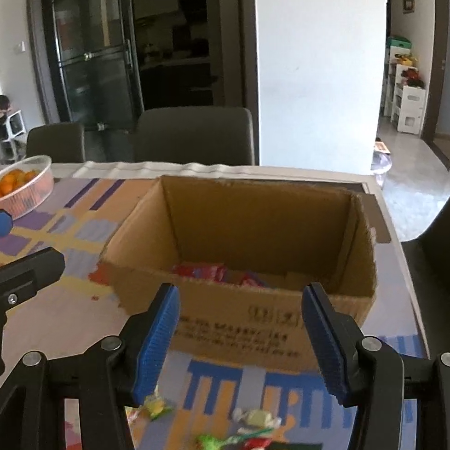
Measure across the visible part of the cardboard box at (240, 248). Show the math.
Physical size ~ 20.2 cm
Edge pixels: (226, 361), (250, 181)
Size in pixels = sqrt((250 - 226)**2 + (361 - 181)**2) = 182 px
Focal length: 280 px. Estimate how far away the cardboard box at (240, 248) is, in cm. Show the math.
Depth = focal length * physical size / size in pixels = 280 * 20.2 / 182 = 31.1 cm
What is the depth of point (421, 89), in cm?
262.3
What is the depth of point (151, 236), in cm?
32.0
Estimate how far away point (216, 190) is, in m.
0.328
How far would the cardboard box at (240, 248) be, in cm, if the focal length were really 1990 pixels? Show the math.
Depth = focal length * physical size / size in pixels = 1990 * 20.2 / 182 = 220.9 cm
